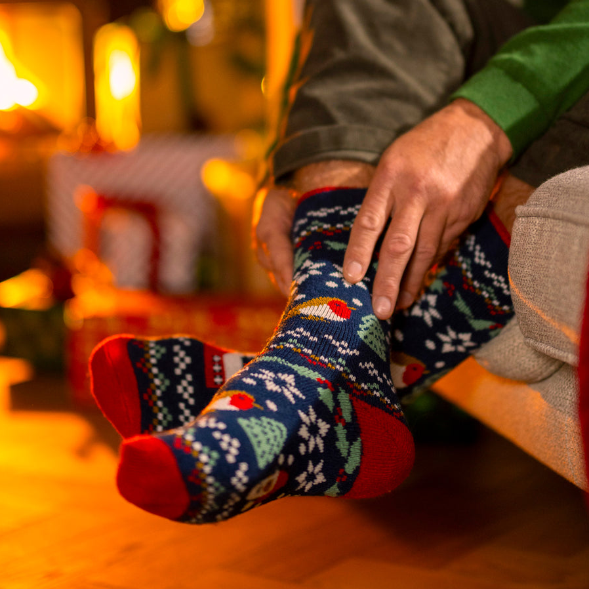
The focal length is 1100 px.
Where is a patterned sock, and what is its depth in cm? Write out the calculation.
Pixel: (288, 399)
Edges: (199, 522), (361, 191)
Size in the image = √((361 - 199)² + (522 - 191)²) = 369 px
True size ≈ 27.5 cm
Depth = focal length · true size / size in the image = 1100 · 27.5 / 369 = 82.0 cm
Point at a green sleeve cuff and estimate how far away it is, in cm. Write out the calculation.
Pixel: (507, 105)
Edges: (473, 75), (540, 133)
Size in the image = √((540 - 473)² + (133 - 75)²) = 89 px
True size ≈ 7.6 cm
Depth = focal length · true size / size in the image = 1100 · 7.6 / 89 = 93.9 cm
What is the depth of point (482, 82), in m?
0.96
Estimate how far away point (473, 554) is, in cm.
109.3
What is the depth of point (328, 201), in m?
0.97
